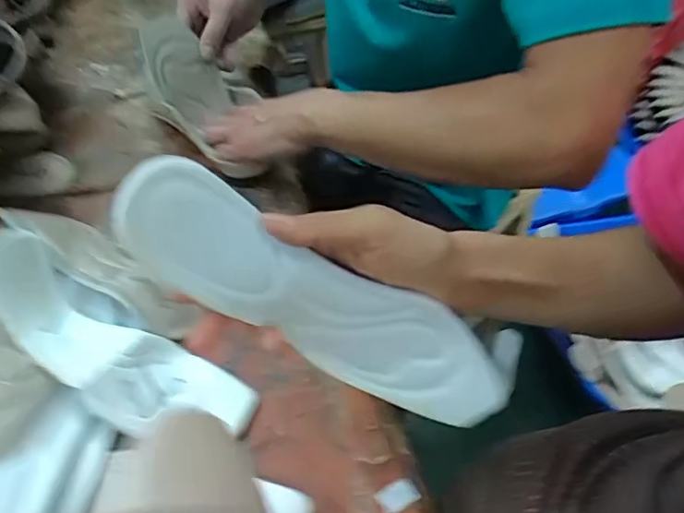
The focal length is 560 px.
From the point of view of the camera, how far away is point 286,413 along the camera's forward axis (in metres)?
0.408

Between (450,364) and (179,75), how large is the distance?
47.7 cm

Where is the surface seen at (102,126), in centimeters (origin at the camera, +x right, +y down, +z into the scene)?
(-29.0, -15.7, 67.5)

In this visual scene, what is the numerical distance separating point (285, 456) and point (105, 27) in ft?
2.484

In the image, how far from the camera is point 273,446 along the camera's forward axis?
387 millimetres

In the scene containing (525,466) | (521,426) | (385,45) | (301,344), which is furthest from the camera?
(521,426)

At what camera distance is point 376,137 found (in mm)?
463

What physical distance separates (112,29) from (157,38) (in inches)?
11.71

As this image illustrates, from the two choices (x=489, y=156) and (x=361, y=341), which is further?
(x=489, y=156)

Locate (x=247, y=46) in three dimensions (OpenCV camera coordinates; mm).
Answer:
(-134, -299, 791)

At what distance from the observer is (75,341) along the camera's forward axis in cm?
40.9

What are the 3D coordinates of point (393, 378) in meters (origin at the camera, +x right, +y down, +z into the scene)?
(0.032, 0.076, 0.343)

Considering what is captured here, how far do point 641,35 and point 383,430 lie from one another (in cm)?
32.3

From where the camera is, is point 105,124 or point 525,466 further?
point 105,124

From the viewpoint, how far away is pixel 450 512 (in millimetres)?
441

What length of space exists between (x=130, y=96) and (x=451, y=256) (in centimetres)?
57.6

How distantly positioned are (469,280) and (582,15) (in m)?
0.200

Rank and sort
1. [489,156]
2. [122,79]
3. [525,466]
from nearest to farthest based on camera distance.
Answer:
[489,156], [525,466], [122,79]

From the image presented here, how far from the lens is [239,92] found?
64.7cm

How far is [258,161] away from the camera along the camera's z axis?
56.6 cm

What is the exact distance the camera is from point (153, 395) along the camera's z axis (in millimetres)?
401

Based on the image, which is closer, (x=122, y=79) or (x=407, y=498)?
(x=407, y=498)

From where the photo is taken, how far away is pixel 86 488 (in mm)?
348
